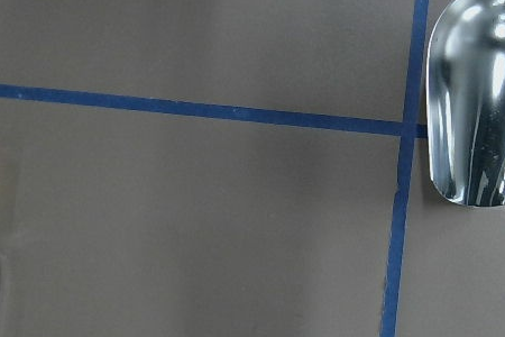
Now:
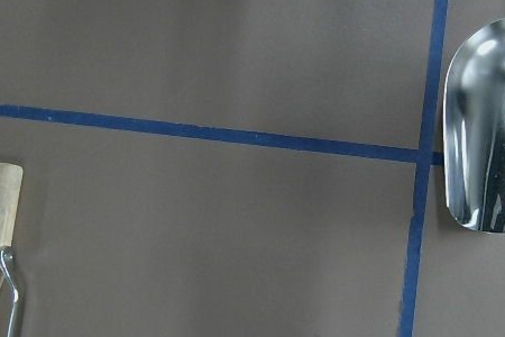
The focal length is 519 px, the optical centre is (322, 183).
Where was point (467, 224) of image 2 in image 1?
[452, 198]
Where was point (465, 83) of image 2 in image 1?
[449, 51]
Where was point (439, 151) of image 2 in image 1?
[423, 123]
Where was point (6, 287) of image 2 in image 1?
out of view
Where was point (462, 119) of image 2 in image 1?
[447, 89]
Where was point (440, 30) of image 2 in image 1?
out of view
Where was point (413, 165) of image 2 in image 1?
[397, 138]
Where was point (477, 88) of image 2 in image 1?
[462, 56]
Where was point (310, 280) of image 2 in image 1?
[292, 258]
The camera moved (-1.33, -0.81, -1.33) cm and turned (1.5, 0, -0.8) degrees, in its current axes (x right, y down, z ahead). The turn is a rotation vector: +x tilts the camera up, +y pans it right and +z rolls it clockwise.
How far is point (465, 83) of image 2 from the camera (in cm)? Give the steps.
In image 1: (449, 51)
Lens distortion: small
Without the rotation = (449, 51) rotated by (-1.5, 0, 0.8) degrees = (450, 67)
Disparity in y = 67 - 83 = -16 px
Pixels from centre = 67 - 183 = -116 px
Depth = (focal length * move down - pixels from centre * move ahead) / disparity = (519 * (-0.81) - (-116) * (-1.33)) / (-16) = (-420.39 - 154.28) / (-16) = -574.67 / (-16) = 35.9 cm
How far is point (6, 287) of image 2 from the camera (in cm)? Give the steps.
In image 1: out of view, so can't triangulate
Estimated depth ~ 38.7 cm
